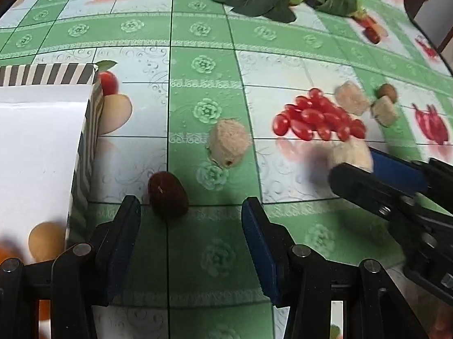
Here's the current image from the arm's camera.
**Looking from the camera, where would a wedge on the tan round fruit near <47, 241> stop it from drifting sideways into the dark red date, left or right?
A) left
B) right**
B) right

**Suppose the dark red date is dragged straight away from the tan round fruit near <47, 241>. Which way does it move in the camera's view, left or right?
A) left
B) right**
B) right

